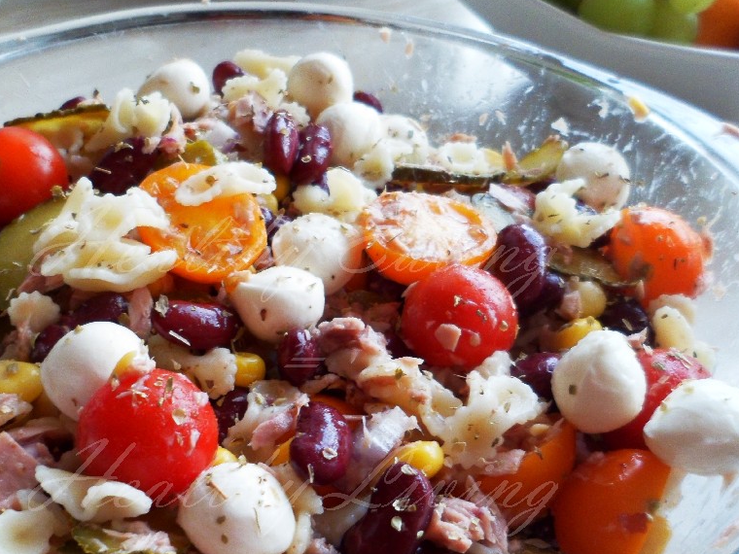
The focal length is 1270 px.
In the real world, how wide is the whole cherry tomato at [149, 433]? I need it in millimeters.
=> 23
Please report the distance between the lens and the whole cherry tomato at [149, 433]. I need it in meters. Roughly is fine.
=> 0.21
